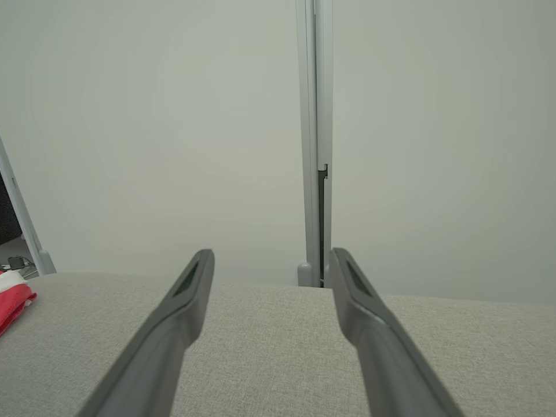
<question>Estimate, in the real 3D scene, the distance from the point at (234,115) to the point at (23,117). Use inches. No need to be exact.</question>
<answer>26 inches</answer>
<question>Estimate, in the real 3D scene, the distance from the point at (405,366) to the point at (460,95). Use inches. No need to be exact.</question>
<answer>25 inches</answer>
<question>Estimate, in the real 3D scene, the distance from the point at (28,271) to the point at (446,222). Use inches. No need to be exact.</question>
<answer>67 inches</answer>
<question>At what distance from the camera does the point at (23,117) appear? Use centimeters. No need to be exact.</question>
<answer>About 80 centimeters.</answer>
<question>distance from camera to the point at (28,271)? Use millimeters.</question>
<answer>Approximately 1271 millimeters.</answer>
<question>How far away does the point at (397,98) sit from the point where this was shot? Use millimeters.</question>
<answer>Its depth is about 584 millimeters.</answer>
